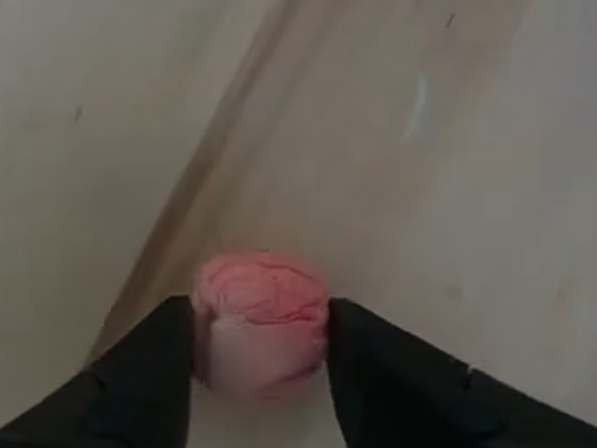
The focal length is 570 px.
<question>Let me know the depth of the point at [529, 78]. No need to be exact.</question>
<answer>about 5 inches</answer>
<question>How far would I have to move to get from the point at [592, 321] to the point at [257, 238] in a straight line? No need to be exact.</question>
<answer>about 3 inches</answer>
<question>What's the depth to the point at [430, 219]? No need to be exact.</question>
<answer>about 5 inches</answer>
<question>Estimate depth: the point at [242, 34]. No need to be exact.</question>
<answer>about 4 inches</answer>
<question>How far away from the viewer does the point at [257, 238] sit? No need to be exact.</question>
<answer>about 4 inches</answer>
